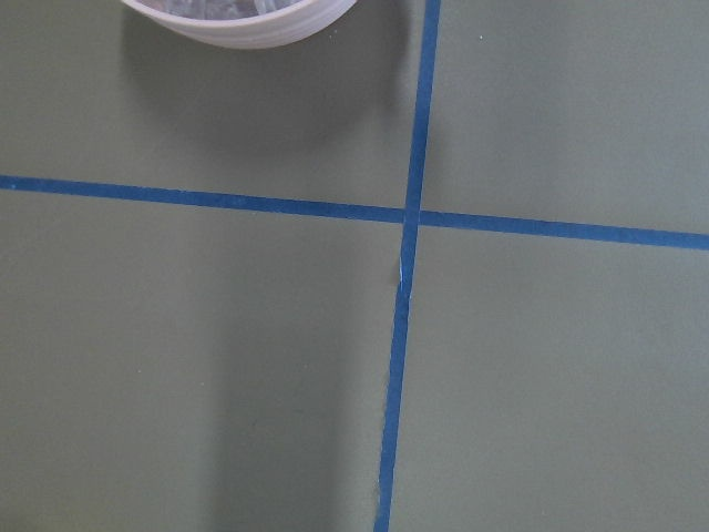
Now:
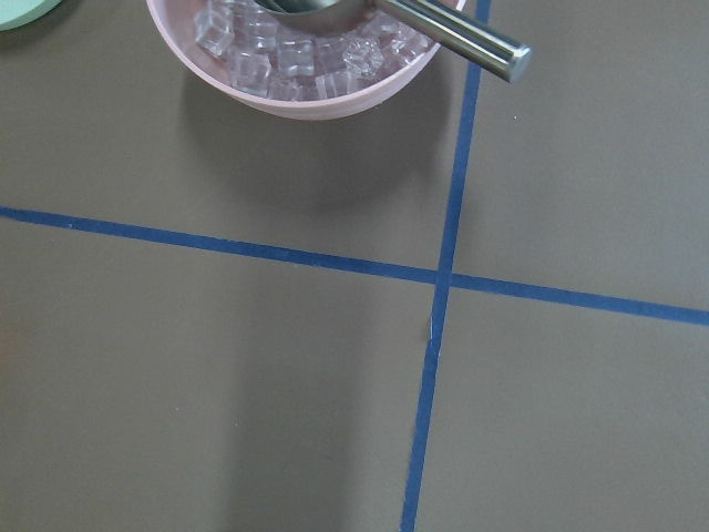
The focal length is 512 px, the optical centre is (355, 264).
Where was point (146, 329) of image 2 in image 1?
[102, 290]
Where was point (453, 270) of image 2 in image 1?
[421, 208]
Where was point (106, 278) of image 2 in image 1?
[56, 239]
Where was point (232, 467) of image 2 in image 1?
[201, 427]
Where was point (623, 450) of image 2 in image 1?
[608, 385]
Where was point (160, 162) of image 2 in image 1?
[102, 111]
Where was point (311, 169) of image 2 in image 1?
[264, 108]
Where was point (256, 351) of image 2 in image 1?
[219, 306]
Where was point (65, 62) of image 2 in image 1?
out of view
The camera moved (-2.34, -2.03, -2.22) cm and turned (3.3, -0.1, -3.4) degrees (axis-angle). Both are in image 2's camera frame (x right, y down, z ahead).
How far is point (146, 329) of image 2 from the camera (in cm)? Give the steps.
Match in image 1: (102, 290)
Lens distortion: small
With the camera's turn undone = (102, 290) rotated by (-3.3, 0.1, 3.4) degrees = (100, 305)
Disparity in x = 100 - 146 = -46 px
Pixels from centre = 100 - 355 = -255 px
Depth = (focal length × move right - pixels from centre × move ahead) / disparity = (512 × (-2.34) - (-255) × (-2.22)) / (-46) = (-1198.08 - 566.1) / (-46) = -1764.18 / (-46) = 38.4 cm
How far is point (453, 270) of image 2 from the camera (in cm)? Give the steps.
Match in image 1: (421, 208)
Lens distortion: small
With the camera's turn undone = (421, 208) rotated by (-3.3, 0.1, 3.4) degrees = (424, 242)
Disparity in x = 424 - 453 = -29 px
Pixels from centre = 424 - 355 = 69 px
Depth = (focal length × move right - pixels from centre × move ahead) / disparity = (512 × (-2.34) - 69 × (-2.22)) / (-29) = (-1198.08 - (-153.18)) / (-29) = -1044.9 / (-29) = 36.0 cm
